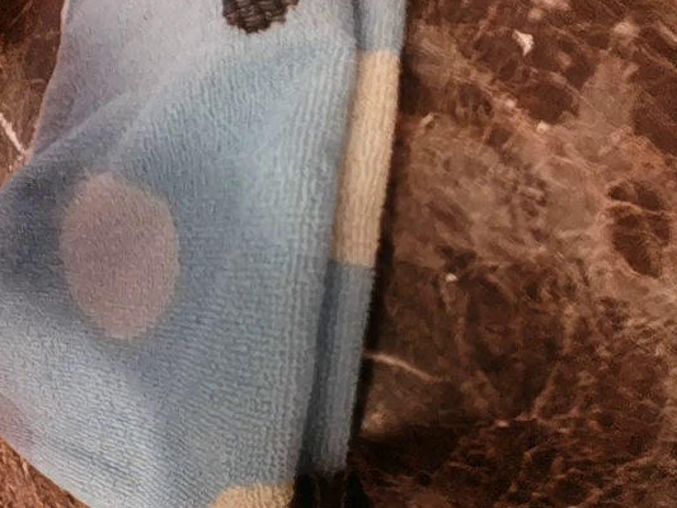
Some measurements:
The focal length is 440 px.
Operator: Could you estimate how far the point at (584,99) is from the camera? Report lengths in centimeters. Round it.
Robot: Seen from the camera, the point at (584,99) lies at a depth of 8 cm.
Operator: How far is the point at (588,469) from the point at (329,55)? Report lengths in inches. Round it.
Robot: The distance of the point at (588,469) from the point at (329,55) is about 4 in.
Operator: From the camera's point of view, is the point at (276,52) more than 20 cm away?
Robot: No
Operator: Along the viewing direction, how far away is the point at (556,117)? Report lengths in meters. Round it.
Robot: The point at (556,117) appears at a camera distance of 0.08 m.
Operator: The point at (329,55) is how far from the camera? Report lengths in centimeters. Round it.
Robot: Measured from the camera, the point at (329,55) is 8 cm away.
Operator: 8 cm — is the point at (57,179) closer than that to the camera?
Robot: No
